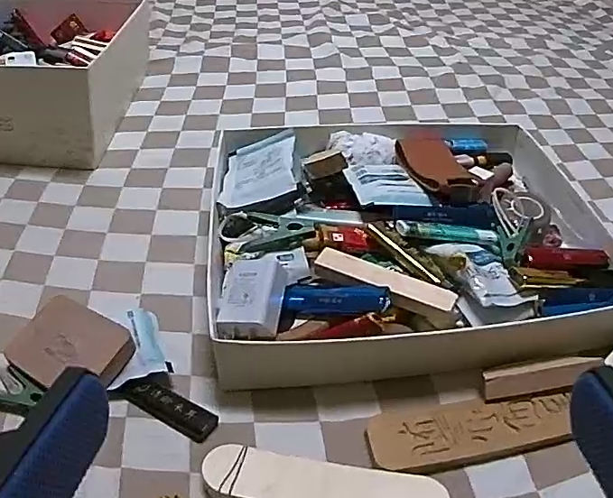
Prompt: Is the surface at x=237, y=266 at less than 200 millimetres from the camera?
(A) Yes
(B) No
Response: B

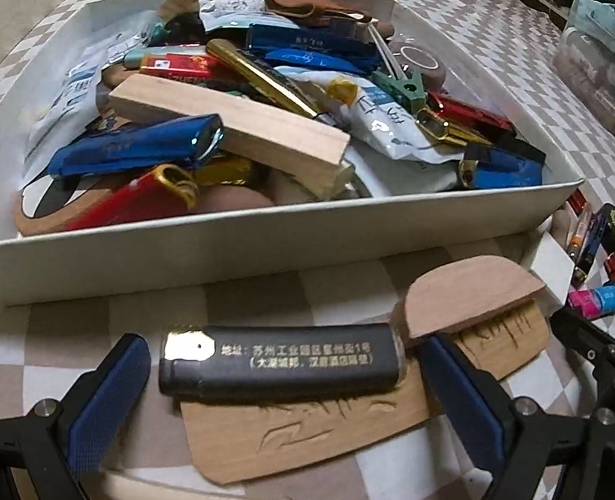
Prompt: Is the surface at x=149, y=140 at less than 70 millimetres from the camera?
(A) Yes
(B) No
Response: B

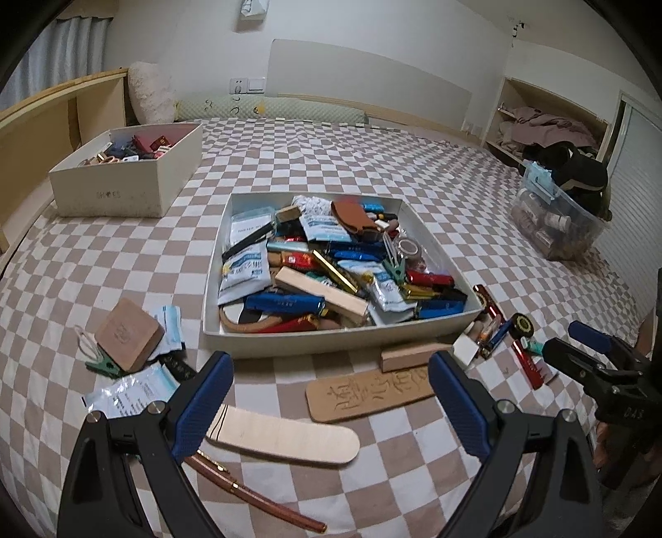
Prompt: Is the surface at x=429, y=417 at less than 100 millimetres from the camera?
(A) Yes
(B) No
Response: B

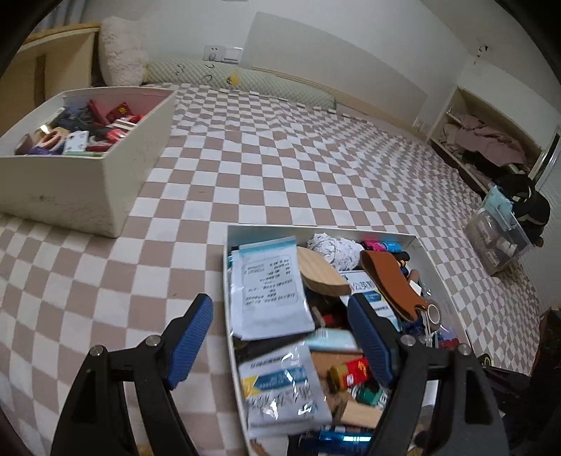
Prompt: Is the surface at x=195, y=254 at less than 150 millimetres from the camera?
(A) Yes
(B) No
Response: B

